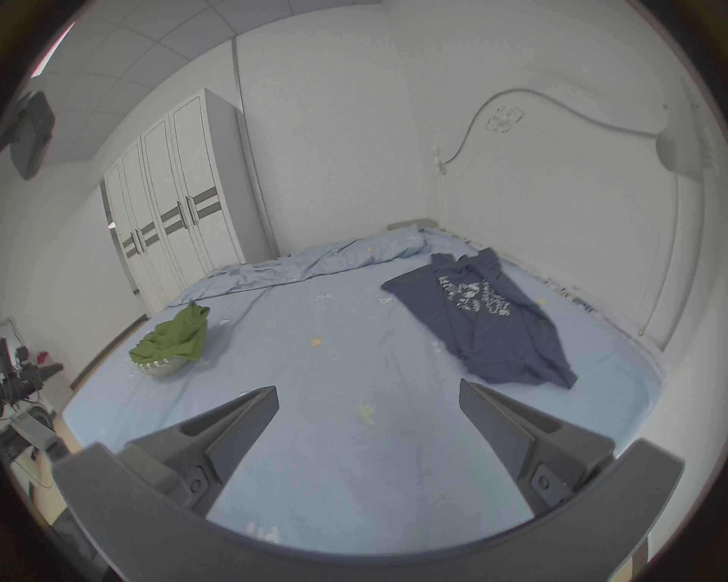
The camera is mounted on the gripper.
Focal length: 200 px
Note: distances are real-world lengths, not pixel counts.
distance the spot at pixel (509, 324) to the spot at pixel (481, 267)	30 cm.
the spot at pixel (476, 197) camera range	84 cm.
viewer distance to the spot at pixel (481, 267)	62 cm.
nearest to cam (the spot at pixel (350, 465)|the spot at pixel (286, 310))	The spot at pixel (350, 465).
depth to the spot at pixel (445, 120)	88 cm.
